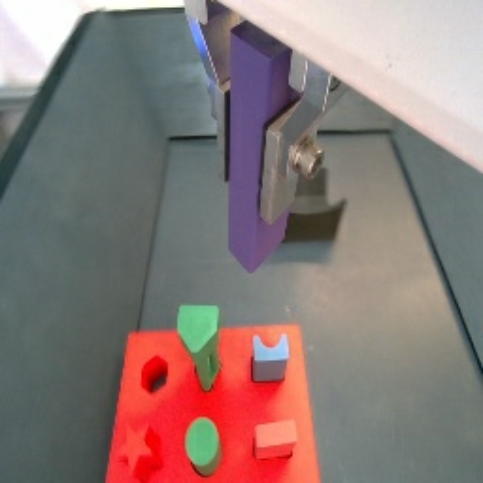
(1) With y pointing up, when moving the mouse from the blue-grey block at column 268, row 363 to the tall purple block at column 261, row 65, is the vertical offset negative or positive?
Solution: positive
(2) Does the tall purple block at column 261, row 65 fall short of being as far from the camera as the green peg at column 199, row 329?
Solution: yes
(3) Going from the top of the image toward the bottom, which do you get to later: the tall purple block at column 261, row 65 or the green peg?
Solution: the green peg
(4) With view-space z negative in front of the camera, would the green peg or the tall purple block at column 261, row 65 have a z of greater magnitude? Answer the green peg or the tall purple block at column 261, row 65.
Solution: the green peg
